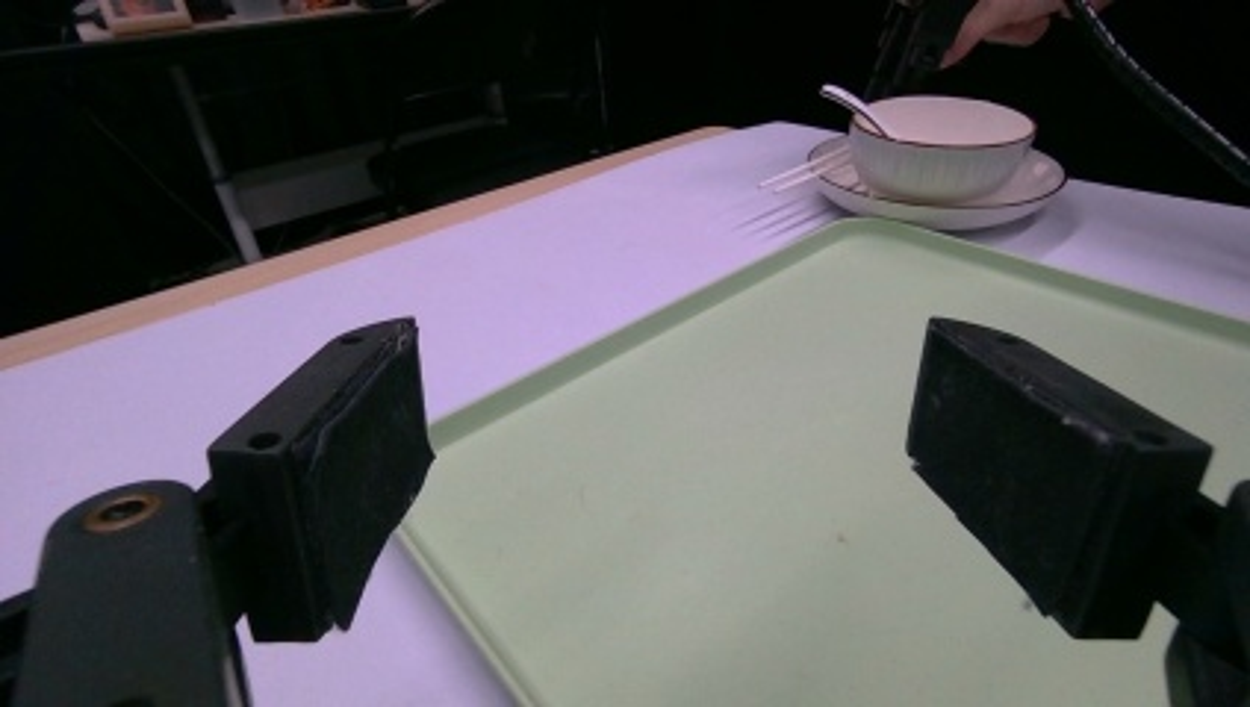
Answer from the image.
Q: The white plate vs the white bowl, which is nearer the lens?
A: white bowl
